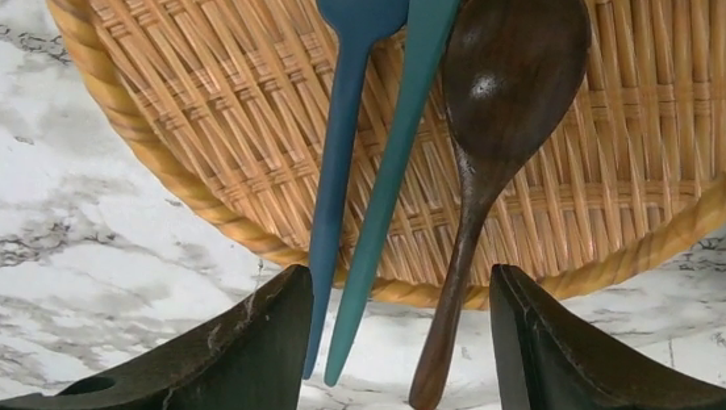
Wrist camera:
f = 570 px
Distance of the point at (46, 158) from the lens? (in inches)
Around 8.5 in.
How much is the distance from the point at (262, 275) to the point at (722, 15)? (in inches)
Around 7.2 in.
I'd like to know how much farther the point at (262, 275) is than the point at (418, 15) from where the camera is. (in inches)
Around 4.2 in.
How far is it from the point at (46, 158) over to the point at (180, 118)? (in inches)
Around 3.2 in.
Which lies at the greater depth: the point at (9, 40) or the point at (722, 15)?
The point at (9, 40).
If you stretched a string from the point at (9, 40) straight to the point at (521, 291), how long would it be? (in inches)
Around 6.6 in.
